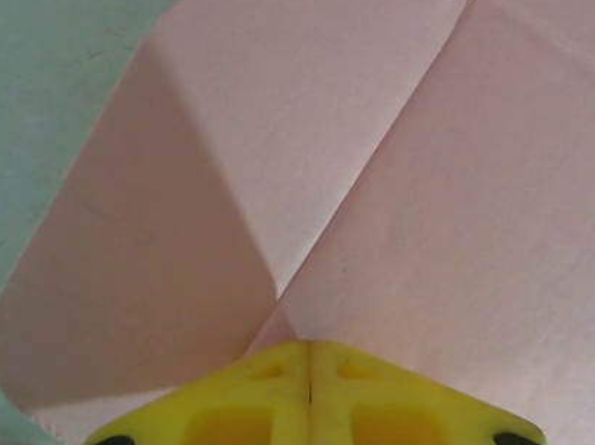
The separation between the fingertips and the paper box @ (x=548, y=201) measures 0.048 m.
